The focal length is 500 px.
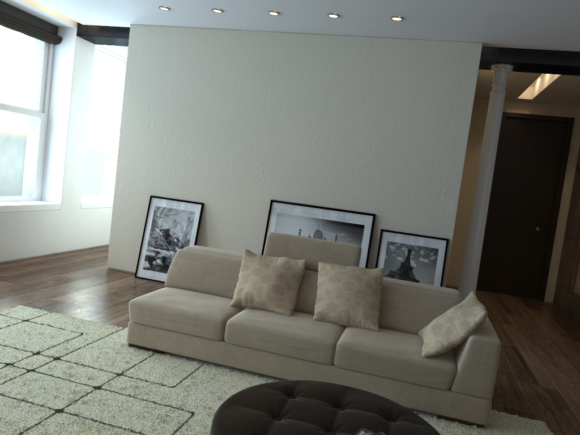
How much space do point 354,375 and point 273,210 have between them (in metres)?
2.67

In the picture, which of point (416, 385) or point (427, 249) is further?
point (427, 249)

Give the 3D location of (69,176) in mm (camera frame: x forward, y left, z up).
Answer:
(6830, 2992, 558)

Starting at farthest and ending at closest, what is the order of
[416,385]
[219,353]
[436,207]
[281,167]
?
[281,167], [436,207], [219,353], [416,385]

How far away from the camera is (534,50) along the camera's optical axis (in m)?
5.19

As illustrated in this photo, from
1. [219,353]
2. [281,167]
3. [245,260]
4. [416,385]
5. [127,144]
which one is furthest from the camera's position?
[127,144]

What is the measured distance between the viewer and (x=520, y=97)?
7500 mm

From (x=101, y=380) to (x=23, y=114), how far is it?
4.51 meters

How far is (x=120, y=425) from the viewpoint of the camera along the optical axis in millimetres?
2643

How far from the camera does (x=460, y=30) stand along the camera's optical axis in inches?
188

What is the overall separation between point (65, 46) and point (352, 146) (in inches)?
161

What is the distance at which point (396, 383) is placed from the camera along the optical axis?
10.6 feet

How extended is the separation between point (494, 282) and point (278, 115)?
464cm

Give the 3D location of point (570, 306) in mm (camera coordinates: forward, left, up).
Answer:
(6852, -3821, -1209)

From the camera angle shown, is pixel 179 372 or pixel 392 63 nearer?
pixel 179 372

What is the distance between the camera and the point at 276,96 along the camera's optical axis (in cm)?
562

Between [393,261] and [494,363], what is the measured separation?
2.28 m

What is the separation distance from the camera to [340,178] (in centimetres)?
548

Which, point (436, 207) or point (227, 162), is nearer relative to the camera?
point (436, 207)

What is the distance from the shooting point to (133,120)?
20.0 feet

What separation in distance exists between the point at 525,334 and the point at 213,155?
4080mm

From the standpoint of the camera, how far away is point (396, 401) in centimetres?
324

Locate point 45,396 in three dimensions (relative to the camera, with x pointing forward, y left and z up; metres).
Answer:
(2.85, 1.39, -1.01)
